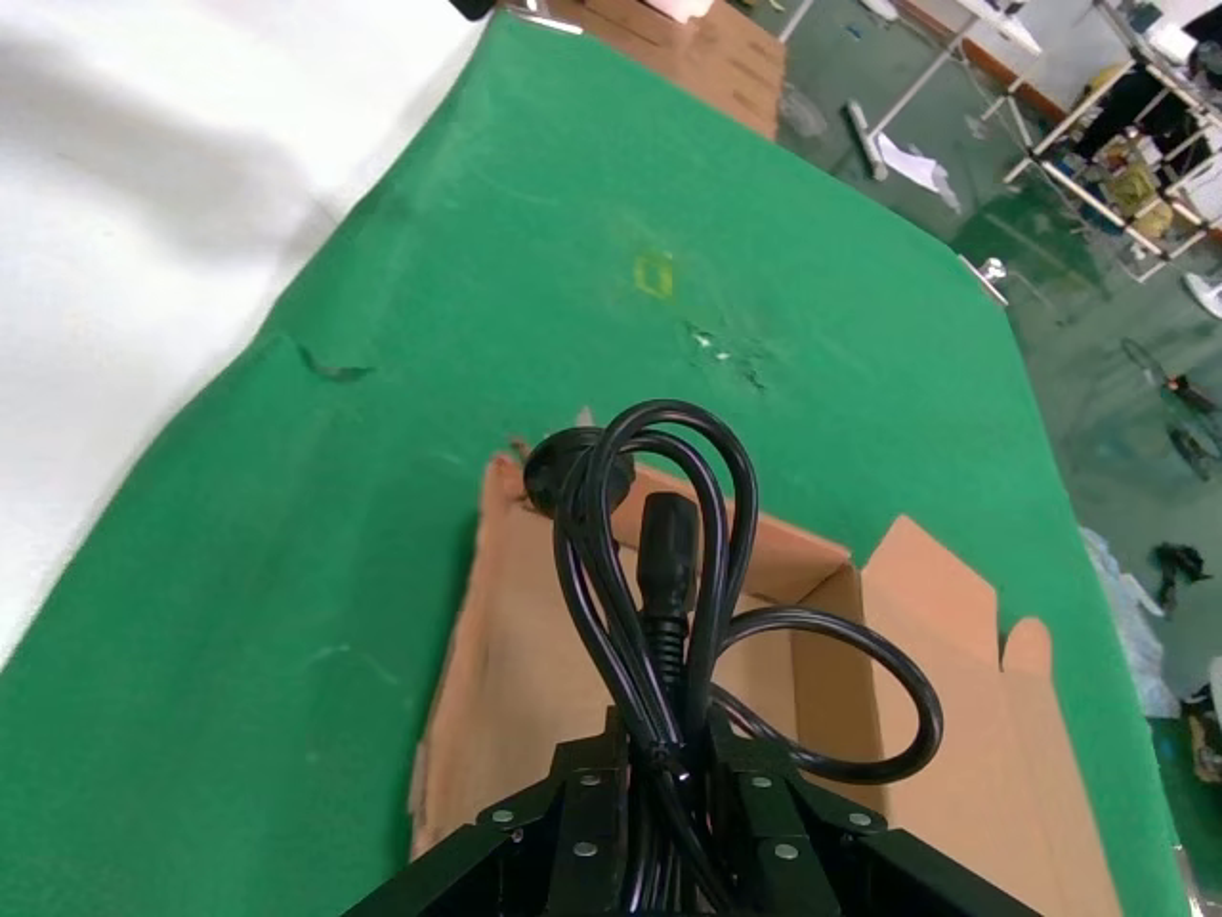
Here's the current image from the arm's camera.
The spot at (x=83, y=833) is 0 millimetres above the tabletop.
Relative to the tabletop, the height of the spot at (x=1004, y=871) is 21 millimetres.
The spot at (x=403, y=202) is 27 millimetres above the tabletop.
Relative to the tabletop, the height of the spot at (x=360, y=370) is 15 millimetres.
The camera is 312 millimetres above the tabletop.
